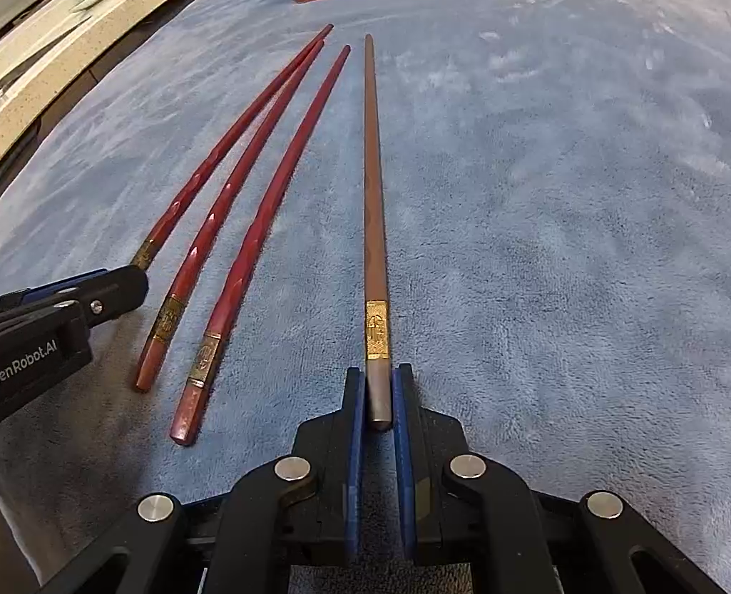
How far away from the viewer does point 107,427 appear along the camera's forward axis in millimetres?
142

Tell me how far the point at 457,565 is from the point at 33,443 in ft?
0.582

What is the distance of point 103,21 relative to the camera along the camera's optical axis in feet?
1.335

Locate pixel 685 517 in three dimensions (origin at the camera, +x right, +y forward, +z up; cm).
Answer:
(8.2, 8.2, -5.9)

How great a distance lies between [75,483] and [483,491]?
5.93 inches

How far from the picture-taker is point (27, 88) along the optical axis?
34.0cm

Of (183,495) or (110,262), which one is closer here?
(183,495)

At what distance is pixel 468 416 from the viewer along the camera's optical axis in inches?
4.55

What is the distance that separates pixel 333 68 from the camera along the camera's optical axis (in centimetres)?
23.3

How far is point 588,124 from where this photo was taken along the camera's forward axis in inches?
6.36

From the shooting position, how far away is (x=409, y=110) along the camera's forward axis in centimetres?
19.4

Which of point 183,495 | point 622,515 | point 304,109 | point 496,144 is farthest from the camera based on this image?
point 304,109

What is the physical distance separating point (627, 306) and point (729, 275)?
43 millimetres

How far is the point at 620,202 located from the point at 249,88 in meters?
0.221

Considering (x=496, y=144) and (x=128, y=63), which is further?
(x=128, y=63)

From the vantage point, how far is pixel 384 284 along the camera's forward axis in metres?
0.144

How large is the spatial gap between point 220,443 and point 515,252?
113 millimetres

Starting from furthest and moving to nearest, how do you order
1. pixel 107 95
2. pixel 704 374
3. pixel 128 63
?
pixel 128 63 > pixel 107 95 > pixel 704 374

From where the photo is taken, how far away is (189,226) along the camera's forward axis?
0.189 metres

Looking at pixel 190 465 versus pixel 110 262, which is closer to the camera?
pixel 190 465

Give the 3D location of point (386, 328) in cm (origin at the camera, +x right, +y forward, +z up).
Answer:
(0.6, 13.5, -1.0)

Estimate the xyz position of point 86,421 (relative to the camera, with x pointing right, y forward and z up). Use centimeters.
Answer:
(-11.1, 14.6, -5.1)

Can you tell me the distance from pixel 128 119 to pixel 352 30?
181mm
